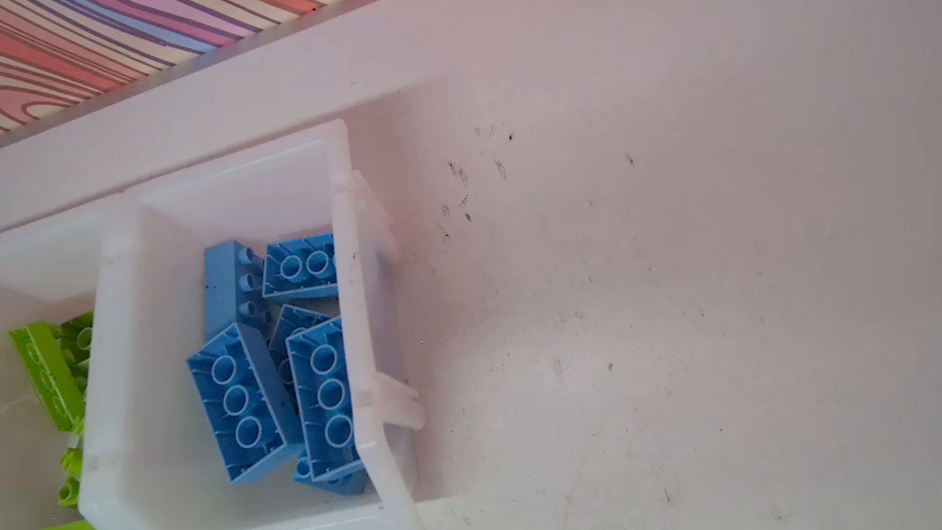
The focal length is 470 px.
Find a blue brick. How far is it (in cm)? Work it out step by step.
Location: (250, 406)
Opposite edges: (221, 331), (271, 469)
Size in pixels = sqrt((271 - 221)^2 + (469 - 331)^2) = 147 px
True size: about 6.8 cm
Depth = focal length * true size / size in pixels = 470 * 6.8 / 147 = 21.7 cm
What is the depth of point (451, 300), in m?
0.269
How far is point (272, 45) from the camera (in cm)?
36.5
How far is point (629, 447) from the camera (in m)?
0.227
